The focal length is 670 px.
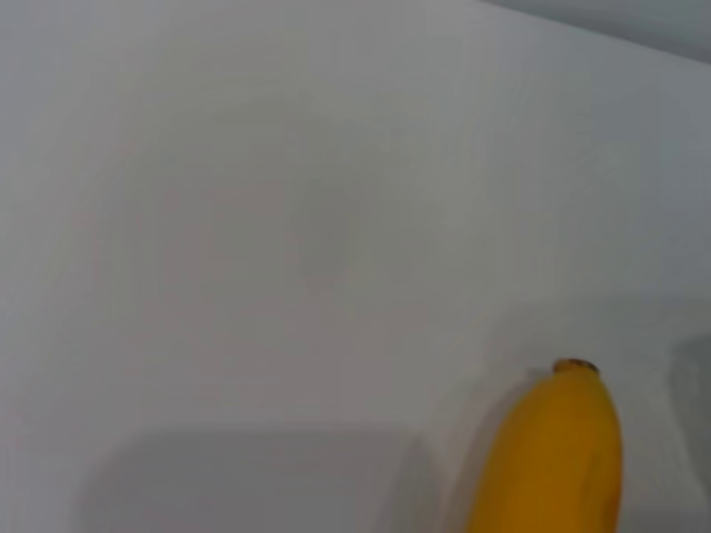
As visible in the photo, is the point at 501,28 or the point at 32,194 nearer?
the point at 32,194

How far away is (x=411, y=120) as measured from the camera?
289 mm

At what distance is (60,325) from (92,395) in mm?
25

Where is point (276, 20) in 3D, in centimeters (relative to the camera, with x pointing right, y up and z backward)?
(-3.1, 10.9, -29.7)

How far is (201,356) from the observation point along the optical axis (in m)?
0.215

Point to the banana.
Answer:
(556,455)

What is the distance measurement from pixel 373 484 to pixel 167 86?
0.167 metres

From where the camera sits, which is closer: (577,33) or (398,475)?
(398,475)

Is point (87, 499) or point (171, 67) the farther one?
point (171, 67)

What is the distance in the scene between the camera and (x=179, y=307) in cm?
22.1

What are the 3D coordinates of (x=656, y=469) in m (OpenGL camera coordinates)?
(0.107, -0.070, -0.238)

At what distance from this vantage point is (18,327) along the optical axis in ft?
0.675

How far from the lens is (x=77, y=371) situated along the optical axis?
20.4 centimetres

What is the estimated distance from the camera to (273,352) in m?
0.222

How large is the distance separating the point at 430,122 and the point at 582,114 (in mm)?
81

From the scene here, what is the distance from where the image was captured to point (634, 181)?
30.7 cm

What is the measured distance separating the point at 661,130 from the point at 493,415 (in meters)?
0.184

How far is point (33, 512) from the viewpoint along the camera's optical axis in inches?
7.24
